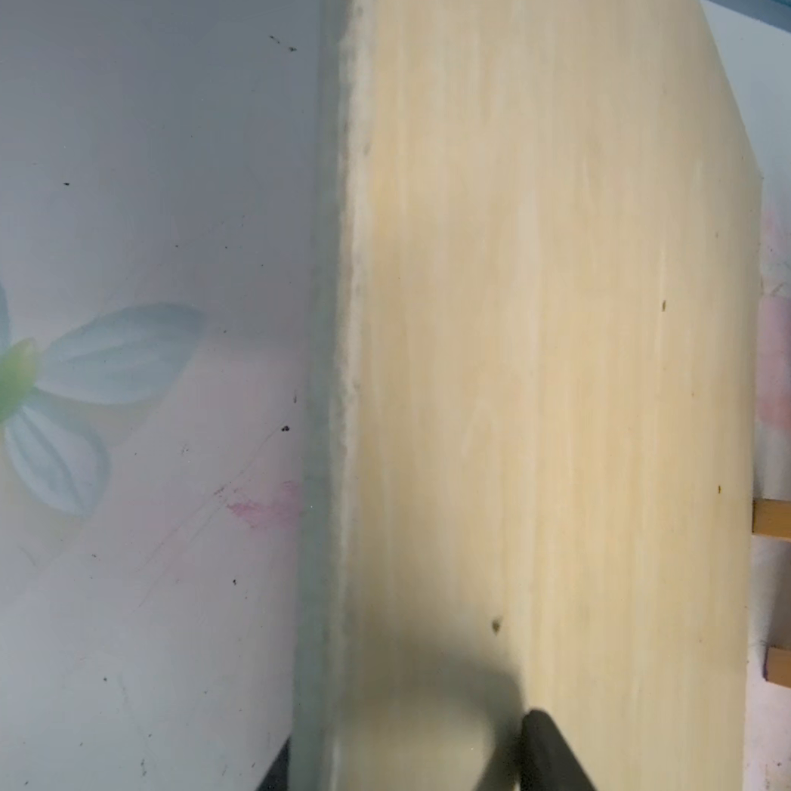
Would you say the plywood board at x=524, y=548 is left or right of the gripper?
right
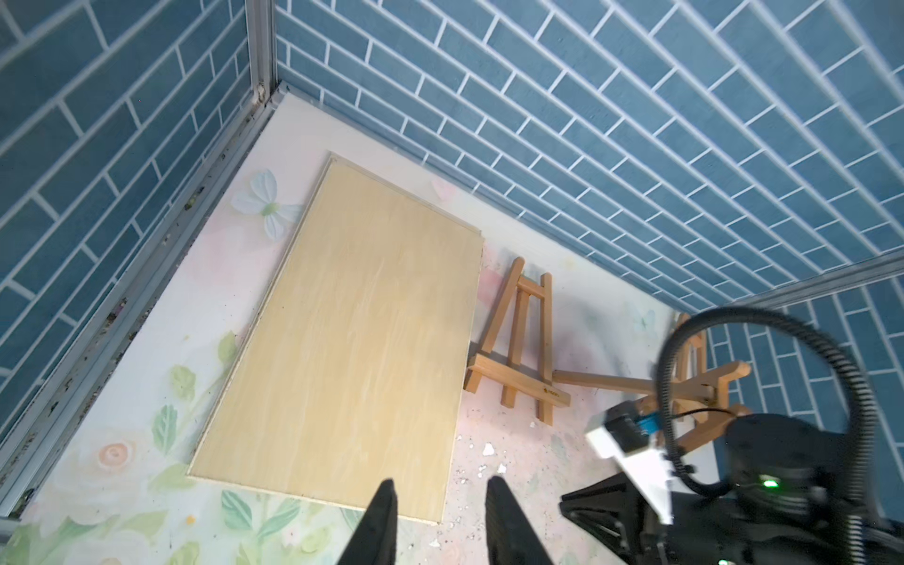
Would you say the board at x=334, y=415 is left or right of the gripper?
left
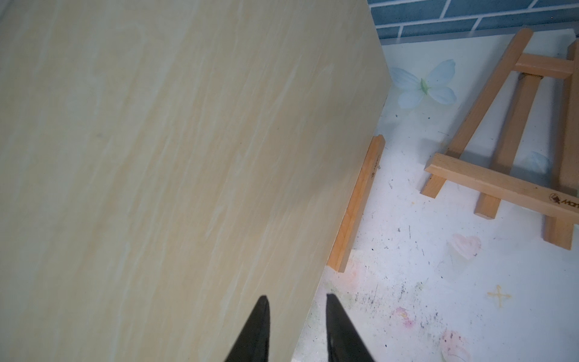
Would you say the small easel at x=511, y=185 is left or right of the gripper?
right
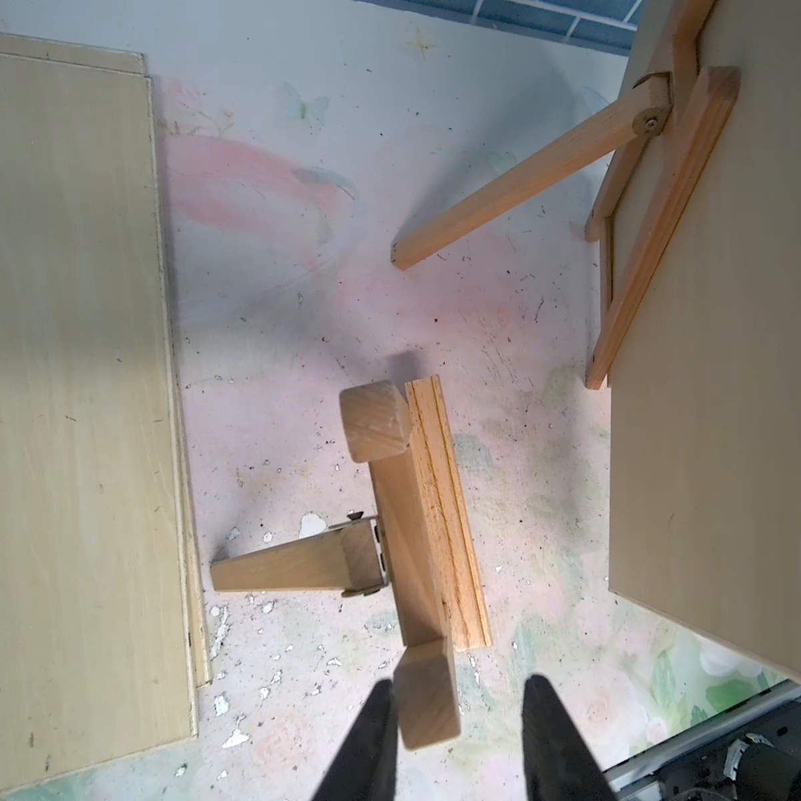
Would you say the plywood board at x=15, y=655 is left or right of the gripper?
left
